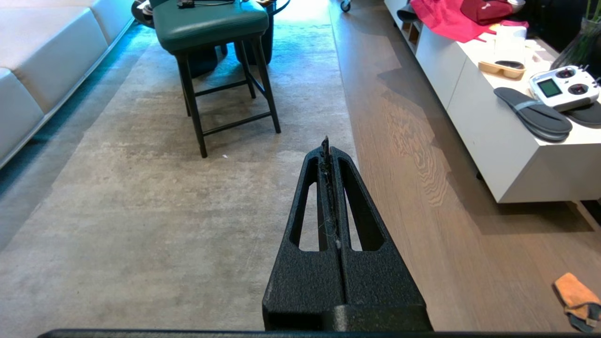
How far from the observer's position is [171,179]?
1398mm

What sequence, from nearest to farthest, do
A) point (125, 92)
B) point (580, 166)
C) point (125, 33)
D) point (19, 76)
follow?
point (580, 166)
point (19, 76)
point (125, 92)
point (125, 33)

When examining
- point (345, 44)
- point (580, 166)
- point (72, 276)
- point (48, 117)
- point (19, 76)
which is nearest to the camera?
point (580, 166)

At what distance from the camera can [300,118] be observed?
1665mm

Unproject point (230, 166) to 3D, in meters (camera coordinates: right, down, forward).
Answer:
(-0.328, -0.024, 1.438)

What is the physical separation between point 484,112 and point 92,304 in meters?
1.601

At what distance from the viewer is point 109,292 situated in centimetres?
105.9

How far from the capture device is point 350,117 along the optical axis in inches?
64.95

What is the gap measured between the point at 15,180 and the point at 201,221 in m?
0.986

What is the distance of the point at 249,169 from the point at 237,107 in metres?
0.506

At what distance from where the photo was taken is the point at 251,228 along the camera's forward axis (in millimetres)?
1215

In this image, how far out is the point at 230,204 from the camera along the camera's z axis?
50.97 inches

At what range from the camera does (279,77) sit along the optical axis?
6.392 feet

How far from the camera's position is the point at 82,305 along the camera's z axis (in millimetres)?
1033

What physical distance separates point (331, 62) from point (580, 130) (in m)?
1.424

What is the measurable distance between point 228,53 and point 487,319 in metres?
2.127

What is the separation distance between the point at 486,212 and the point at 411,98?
0.805 meters

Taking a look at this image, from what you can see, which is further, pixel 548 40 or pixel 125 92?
pixel 125 92

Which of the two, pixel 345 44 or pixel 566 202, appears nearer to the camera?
pixel 566 202

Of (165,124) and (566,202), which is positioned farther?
(165,124)

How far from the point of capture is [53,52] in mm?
1571

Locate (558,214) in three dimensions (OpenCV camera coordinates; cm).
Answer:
(104.9, 17.3, 120.4)

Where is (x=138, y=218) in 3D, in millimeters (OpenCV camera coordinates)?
(-675, 197, 1259)
